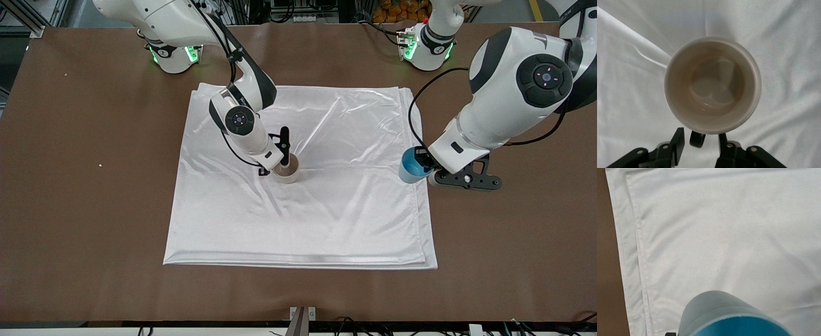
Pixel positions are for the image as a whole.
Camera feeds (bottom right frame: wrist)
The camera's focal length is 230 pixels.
Query: So how far away from us is the spot at (721, 230) in this picture? In inches, please. Write numbers in words.
Result: Twenty inches.
Query: How far back from the lens is the spot at (633, 259)? In inches, please. Write numbers in words.
Result: Nineteen inches.
Query: Range to the spot at (772, 212)? In inches, please. Write numbers in words.
Result: Twenty inches.
Query: From the camera, how far is the spot at (714, 175)? In inches, please. Write numbers in words.
Result: Nineteen inches.
Query: Any idea how far the spot at (721, 230) is from the spot at (772, 212)? In inches, please. Write numbers in words.
Result: Five inches.
Query: How far are the spot at (724, 238) and the spot at (765, 234) from each other? In inches, please. Write numbers in words.
Result: Four inches.
